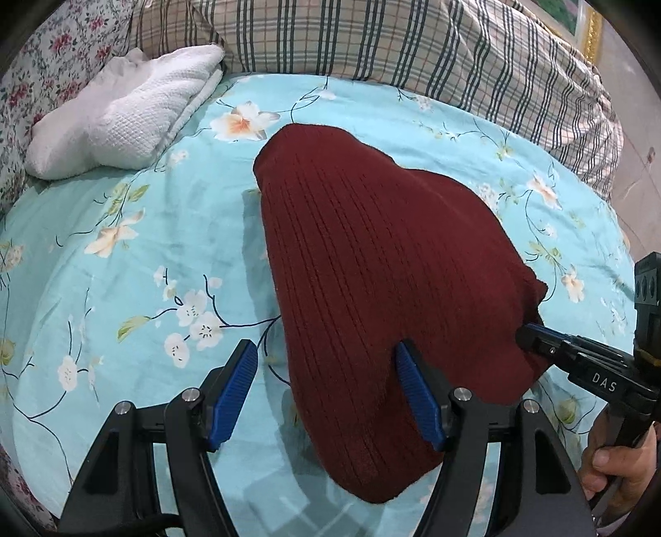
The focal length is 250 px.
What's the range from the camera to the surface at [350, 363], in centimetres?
10.8cm
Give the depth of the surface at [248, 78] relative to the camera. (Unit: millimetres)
356mm
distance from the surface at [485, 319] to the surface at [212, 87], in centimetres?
52.7cm
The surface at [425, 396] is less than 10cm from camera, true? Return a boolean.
true
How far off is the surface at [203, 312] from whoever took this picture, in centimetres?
16.3cm
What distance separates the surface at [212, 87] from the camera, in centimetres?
33.7cm
